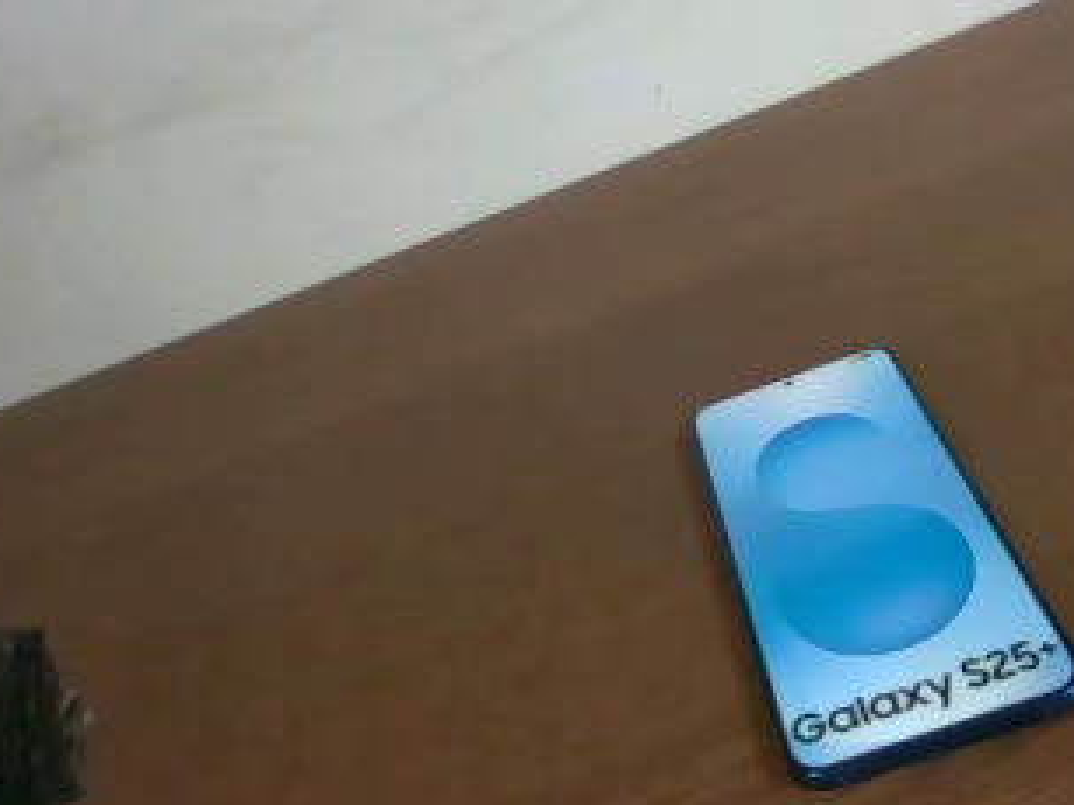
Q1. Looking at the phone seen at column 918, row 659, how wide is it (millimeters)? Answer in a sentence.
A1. A grasp on the phone seen at column 918, row 659 requires a jaw opening of about 73 mm.

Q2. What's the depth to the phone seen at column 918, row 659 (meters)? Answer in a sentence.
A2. From the lens, the phone seen at column 918, row 659 is about 0.290 m away.

